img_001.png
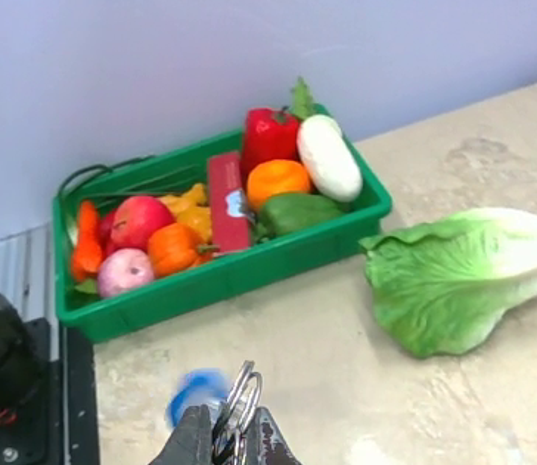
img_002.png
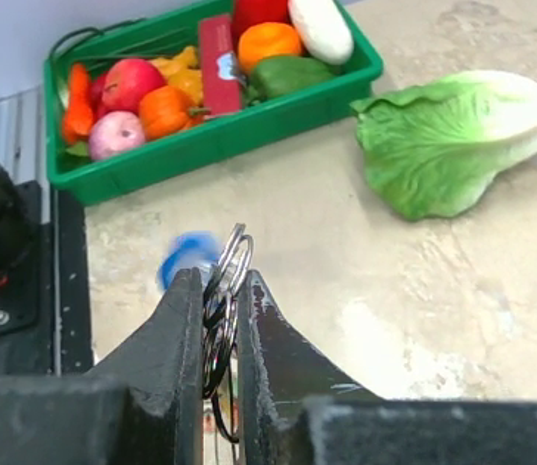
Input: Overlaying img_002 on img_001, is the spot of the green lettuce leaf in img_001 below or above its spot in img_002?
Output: below
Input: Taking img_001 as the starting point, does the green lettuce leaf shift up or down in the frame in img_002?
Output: up
